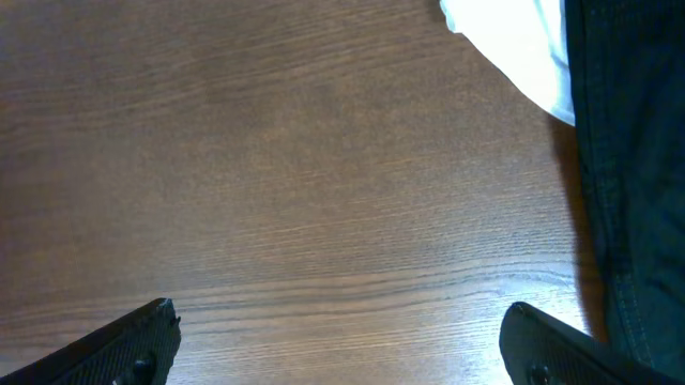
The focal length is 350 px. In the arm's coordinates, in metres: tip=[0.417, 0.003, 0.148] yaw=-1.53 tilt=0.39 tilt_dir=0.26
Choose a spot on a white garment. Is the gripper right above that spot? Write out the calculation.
White garment: at (515, 28)
Going straight down, the gripper lands at: (360, 227)
Gap right in the picture ≈ 0.102 m
Gap up in the picture ≈ 0.136 m
Picture right, in the arm's axes = (cos(yaw), sin(yaw)) = (cos(-1.53), sin(-1.53)) = (0.041, -0.999)
Picture up, in the arm's axes = (-sin(yaw), cos(yaw)) = (0.999, 0.041)
Move = gap right * picture right + gap up * picture up = 0.102 * (0.041, -0.999) + 0.136 * (0.999, 0.041) = (0.140, -0.096) m
Goal = tip + move = (0.417, 0.003) + (0.140, -0.096) = (0.557, -0.093) m
Distance to move = sqrt(0.140^2 + (-0.096)^2) = 0.170 m
Lined up (within 0.02 m)? 0.170 >= 0.02, so no
